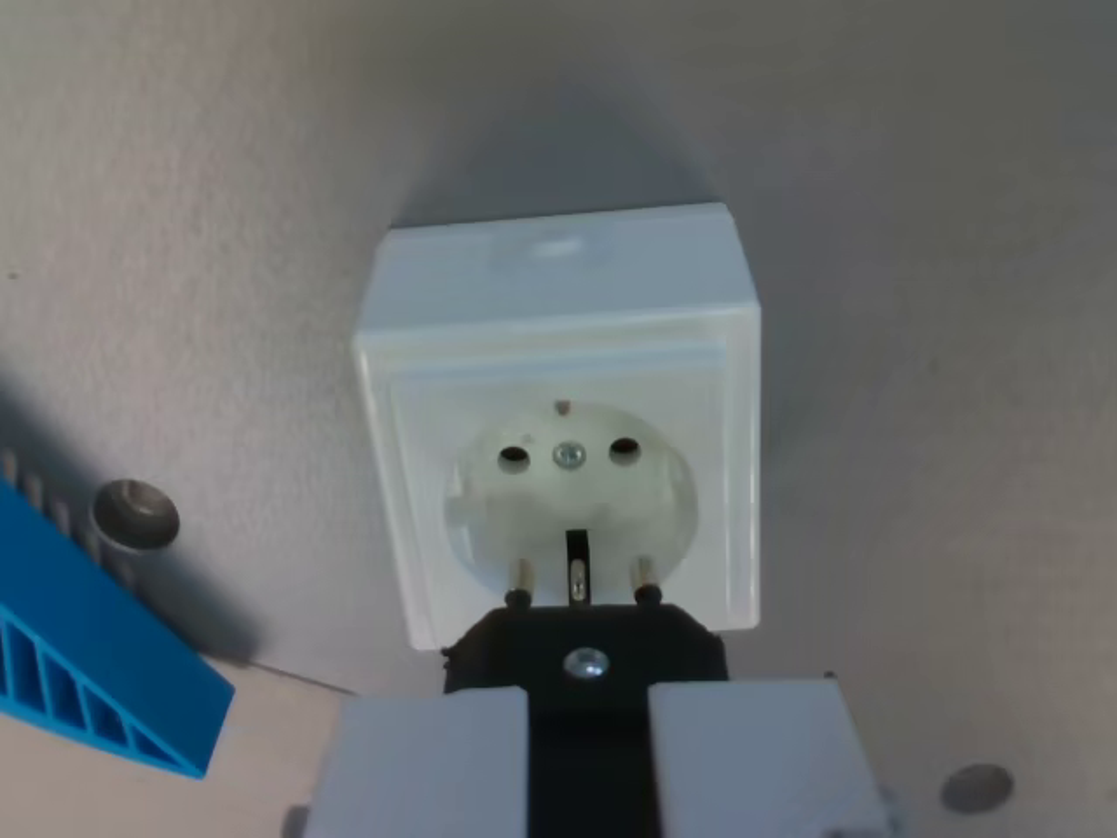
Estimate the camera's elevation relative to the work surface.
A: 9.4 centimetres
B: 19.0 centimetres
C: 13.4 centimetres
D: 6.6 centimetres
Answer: B
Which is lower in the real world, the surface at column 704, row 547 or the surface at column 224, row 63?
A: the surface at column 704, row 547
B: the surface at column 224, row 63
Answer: B
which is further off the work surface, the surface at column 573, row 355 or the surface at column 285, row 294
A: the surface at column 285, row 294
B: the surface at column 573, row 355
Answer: B
